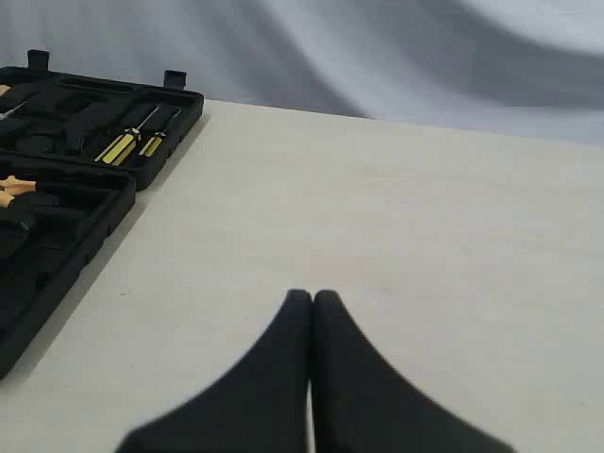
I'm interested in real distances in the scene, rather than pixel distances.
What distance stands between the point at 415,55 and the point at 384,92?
0.302 ft

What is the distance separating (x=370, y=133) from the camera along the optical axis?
25.18 inches

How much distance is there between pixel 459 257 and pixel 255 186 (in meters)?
0.217

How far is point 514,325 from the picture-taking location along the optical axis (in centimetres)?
36.0

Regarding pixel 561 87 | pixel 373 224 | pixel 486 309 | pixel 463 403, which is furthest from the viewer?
pixel 561 87

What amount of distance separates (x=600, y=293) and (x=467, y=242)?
0.114m

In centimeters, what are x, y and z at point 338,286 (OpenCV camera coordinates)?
(3.1, 6.4, 37.9)

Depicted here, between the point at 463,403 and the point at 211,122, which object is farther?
the point at 211,122

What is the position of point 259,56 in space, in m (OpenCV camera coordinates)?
(-0.084, -0.308, 0.944)

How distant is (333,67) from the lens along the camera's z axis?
94.6 cm

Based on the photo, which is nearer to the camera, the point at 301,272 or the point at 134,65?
the point at 301,272

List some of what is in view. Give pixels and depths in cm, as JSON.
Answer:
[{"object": "toolbox", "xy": [103, 222], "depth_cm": 38.1}]

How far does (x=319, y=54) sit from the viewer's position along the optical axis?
0.933m

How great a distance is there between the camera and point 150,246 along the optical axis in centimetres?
39.9

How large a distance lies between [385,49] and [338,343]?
0.916 m

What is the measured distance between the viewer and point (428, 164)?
577 millimetres

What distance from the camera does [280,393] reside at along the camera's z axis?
0.226 feet

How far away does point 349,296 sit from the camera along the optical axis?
369 mm
